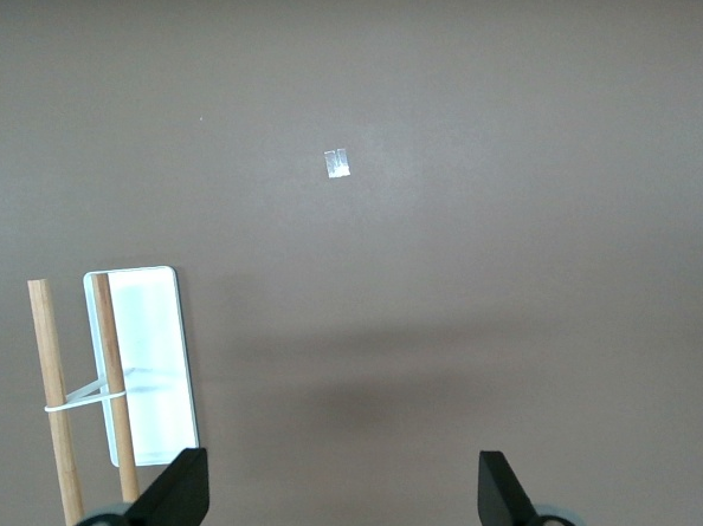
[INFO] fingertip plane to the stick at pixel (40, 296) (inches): 9.7
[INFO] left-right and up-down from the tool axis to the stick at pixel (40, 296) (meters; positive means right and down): (-0.289, -0.032)
